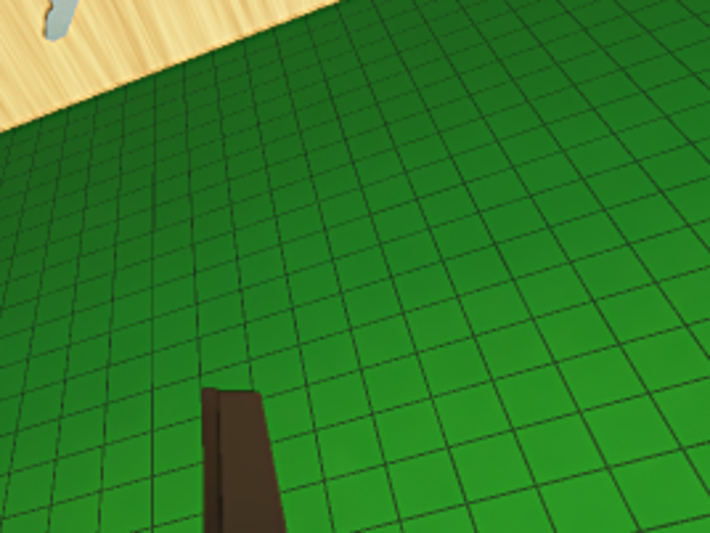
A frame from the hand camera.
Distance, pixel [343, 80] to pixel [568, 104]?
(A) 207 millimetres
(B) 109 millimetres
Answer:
(B)
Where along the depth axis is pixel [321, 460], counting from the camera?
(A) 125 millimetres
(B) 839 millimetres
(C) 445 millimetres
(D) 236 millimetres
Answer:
(D)
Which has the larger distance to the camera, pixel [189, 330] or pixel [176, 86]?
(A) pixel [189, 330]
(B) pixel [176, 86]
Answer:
(B)
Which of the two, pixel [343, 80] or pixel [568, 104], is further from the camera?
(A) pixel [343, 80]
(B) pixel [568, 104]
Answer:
(A)
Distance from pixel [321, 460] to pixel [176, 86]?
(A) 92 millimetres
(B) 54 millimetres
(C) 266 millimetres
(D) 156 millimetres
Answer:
(C)
